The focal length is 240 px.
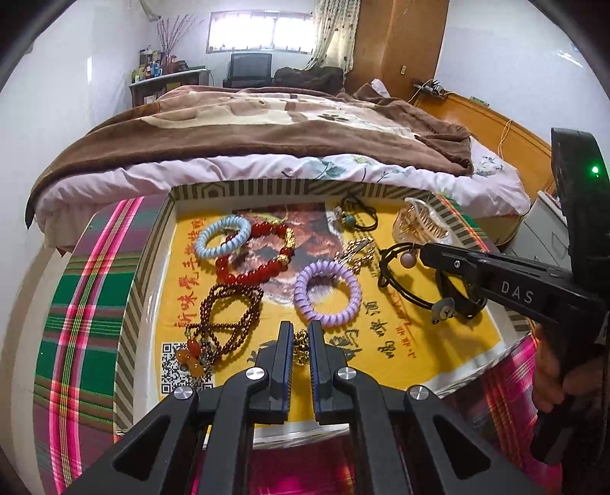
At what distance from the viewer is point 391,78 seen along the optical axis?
138.4 cm

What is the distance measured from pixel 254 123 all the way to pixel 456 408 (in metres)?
0.800

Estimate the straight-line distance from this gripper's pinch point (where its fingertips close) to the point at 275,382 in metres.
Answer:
0.055

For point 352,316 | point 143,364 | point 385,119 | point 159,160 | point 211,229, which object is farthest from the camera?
point 385,119

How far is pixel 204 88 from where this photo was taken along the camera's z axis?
114.9 cm

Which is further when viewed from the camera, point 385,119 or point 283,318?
point 385,119

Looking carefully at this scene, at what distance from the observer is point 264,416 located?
0.220ft

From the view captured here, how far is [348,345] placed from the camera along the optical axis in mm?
154

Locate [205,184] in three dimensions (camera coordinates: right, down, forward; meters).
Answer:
(-0.101, -0.085, 0.218)

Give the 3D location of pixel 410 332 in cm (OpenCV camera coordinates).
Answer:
(8.5, 5.2, 16.6)

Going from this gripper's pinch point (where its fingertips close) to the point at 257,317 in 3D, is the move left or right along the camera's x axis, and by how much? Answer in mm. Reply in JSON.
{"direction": "left", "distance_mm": 31}

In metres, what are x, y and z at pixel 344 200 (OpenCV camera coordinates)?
(0.048, -0.077, 0.260)

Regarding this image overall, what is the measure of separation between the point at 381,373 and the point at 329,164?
44.2 cm

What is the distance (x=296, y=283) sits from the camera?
0.569ft

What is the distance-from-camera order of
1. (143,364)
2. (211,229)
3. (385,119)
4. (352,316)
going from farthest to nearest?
1. (385,119)
2. (211,229)
3. (352,316)
4. (143,364)

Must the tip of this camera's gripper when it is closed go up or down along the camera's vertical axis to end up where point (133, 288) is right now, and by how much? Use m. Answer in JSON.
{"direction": "up", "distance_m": 0.020}

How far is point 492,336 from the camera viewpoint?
169 mm

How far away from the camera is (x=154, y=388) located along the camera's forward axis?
0.373ft

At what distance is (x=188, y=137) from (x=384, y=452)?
0.672 metres

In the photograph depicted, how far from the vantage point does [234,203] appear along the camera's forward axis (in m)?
0.239

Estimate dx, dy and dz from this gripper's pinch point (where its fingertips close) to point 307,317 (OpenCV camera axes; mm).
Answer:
(3, 0, 29)

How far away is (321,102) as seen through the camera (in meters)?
1.236

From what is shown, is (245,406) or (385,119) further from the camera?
(385,119)

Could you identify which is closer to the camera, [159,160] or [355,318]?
[355,318]

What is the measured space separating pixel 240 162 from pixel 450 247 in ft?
1.370

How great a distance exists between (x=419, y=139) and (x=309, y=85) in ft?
4.510

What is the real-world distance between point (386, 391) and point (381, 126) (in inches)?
47.40
